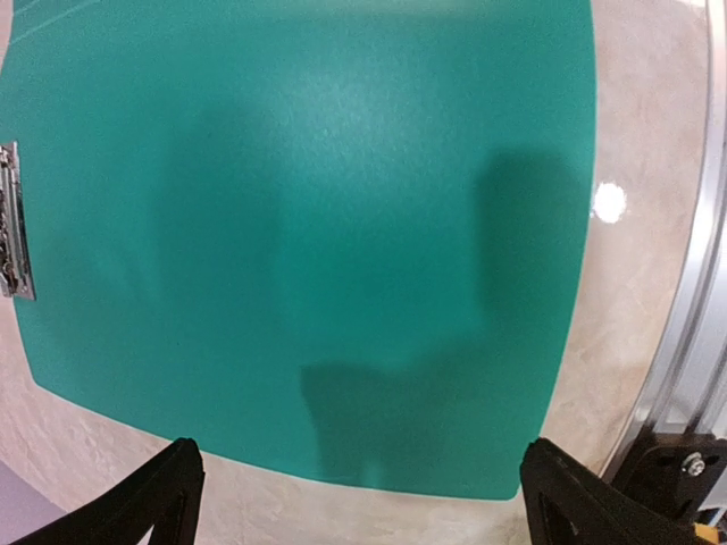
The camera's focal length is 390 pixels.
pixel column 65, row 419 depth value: 20.7 cm
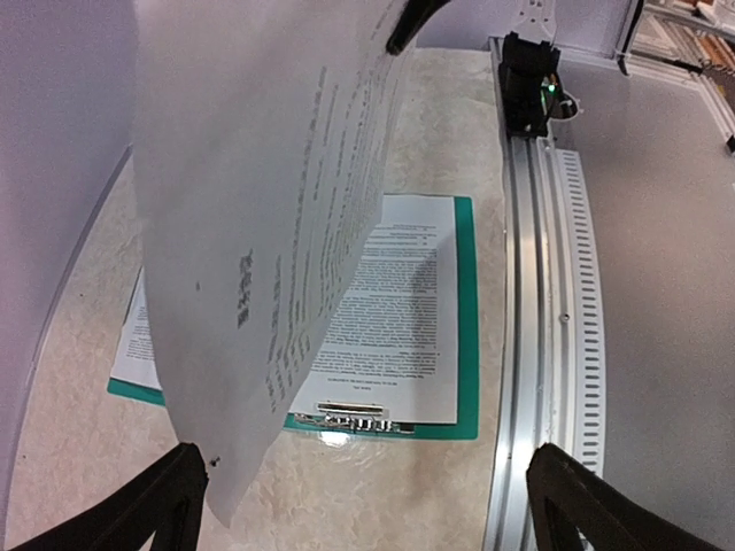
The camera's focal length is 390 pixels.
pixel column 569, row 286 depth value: 44.4 cm
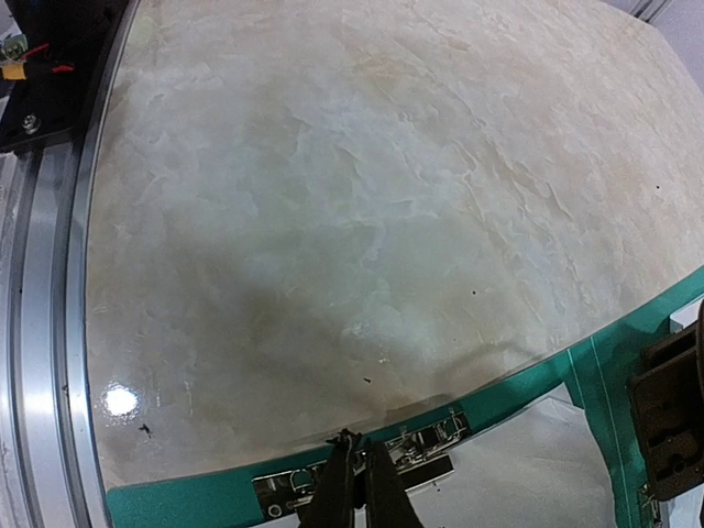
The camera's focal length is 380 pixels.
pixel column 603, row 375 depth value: 17.4 cm
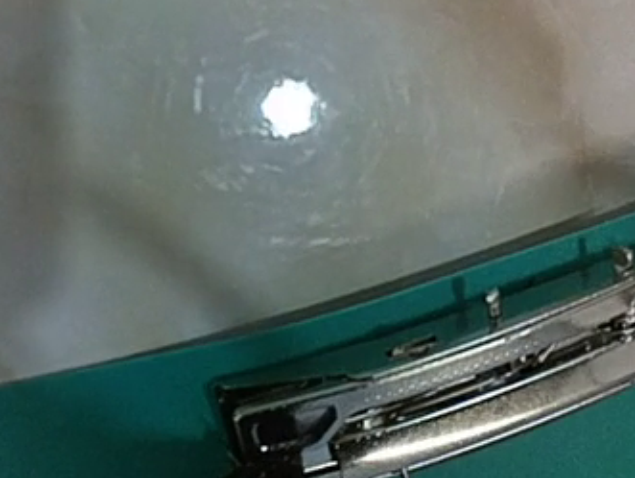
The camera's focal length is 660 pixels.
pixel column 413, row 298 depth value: 10.3 cm
